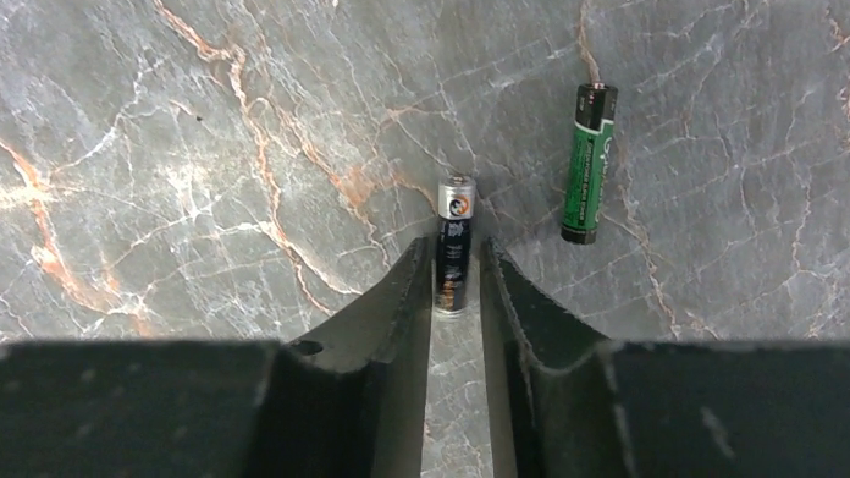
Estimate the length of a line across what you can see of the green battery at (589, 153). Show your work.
Physical size: about 4.3 cm
Endpoints: (579, 244), (598, 83)
Size in the image = sqrt((598 - 579)^2 + (244 - 83)^2) = 162 px
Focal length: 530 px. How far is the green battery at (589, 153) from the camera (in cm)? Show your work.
Depth = focal length * physical size / size in the image = 530 * 4.3 / 162 = 14.1 cm
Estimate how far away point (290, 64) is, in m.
0.13
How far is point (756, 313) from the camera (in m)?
0.17
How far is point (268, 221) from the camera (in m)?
0.15
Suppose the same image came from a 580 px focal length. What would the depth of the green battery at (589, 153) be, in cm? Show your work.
Depth = focal length * physical size / size in the image = 580 * 4.3 / 162 = 15.4 cm
